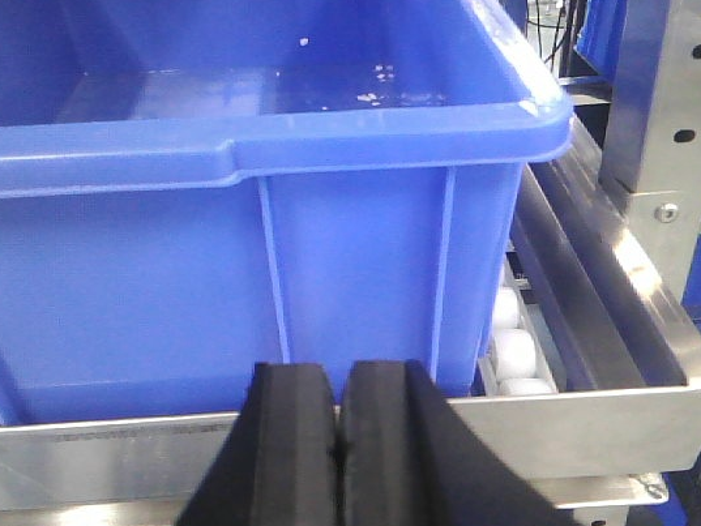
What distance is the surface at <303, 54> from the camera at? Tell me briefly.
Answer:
The camera sees the surface at <303, 54> at a depth of 66.2cm.
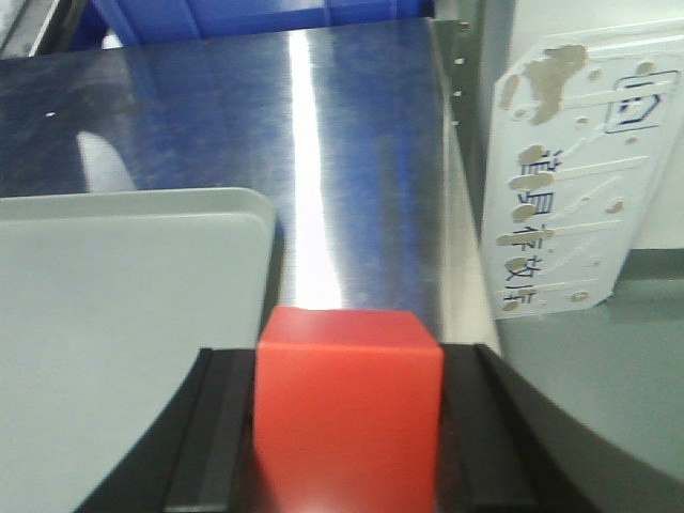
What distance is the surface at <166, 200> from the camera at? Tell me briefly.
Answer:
The camera sees the surface at <166, 200> at a depth of 34.8cm.
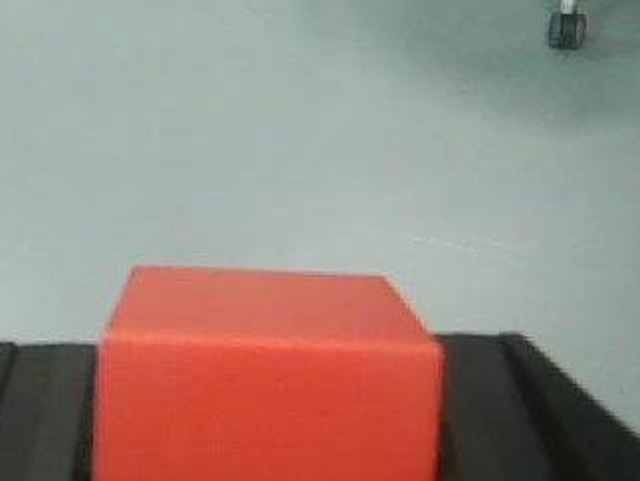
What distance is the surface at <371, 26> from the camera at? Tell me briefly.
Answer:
The camera sees the surface at <371, 26> at a depth of 160.8cm.
